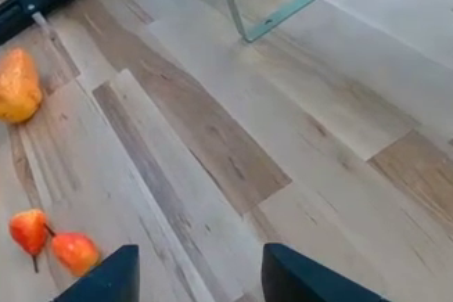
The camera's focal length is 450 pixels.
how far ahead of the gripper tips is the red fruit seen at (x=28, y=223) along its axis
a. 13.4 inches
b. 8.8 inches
b
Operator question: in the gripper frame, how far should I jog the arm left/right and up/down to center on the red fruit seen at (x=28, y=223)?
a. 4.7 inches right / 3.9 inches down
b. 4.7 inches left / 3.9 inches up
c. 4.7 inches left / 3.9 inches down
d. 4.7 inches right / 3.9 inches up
c
